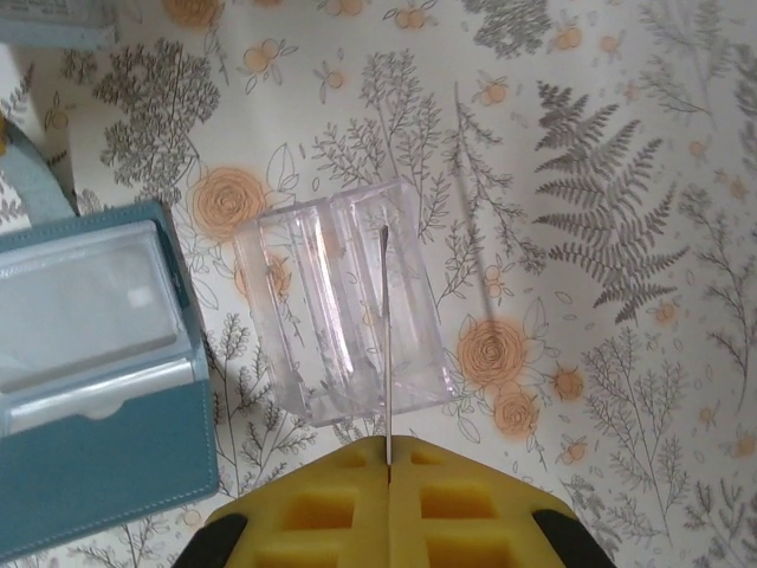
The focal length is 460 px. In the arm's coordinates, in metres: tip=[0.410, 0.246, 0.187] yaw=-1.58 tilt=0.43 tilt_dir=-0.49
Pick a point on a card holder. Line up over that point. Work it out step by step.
Card holder: pixel (107, 417)
Going straight down, the gripper lands at: (319, 332)
Error right in the picture ~ -0.106 m
Error up in the picture ~ -0.034 m
Picture right, in the arm's axes = (cos(yaw), sin(yaw)) = (cos(-1.58), sin(-1.58)) = (-0.009, -1.000)
Picture up, in the arm's axes = (-sin(yaw), cos(yaw)) = (1.000, -0.009)
Move = error right * picture right + error up * picture up = -0.106 * (-0.009, -1.000) + (-0.034) * (1.000, -0.009) = (-0.033, 0.106) m
Target = tip + move = (0.410, 0.246) + (-0.033, 0.106) = (0.377, 0.352) m
Distance to move = sqrt((-0.033)**2 + 0.106**2) = 0.111 m
Lined up already (within 0.02 m)? 0.111 >= 0.02, so no
